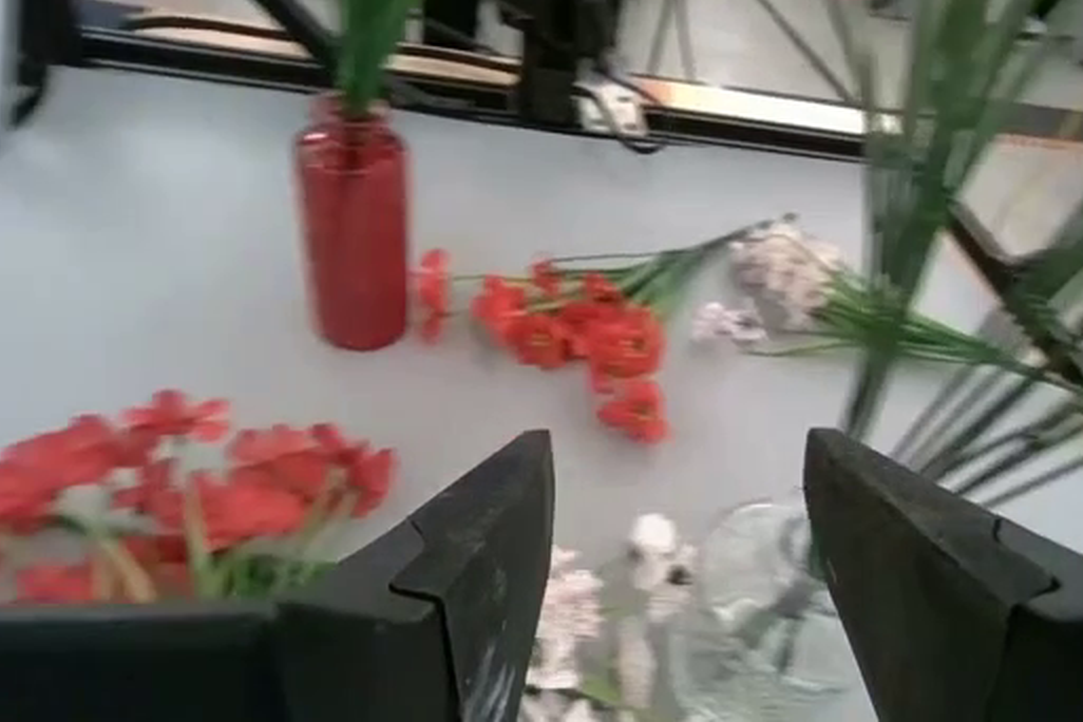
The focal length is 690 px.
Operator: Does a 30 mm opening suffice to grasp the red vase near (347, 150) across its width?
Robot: nope
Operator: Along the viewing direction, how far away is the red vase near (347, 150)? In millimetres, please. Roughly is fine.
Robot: 312 mm
